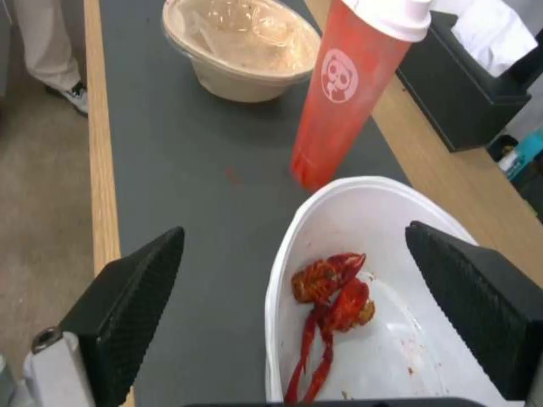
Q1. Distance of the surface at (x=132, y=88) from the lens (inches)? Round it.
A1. 14 inches

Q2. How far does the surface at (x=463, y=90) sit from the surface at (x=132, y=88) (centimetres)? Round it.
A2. 52 centimetres

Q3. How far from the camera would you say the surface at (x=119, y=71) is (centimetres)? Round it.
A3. 35 centimetres

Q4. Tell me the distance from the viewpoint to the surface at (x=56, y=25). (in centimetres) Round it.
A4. 101 centimetres

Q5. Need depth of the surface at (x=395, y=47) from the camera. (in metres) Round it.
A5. 0.22 metres

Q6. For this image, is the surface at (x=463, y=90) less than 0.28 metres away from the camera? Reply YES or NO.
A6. NO

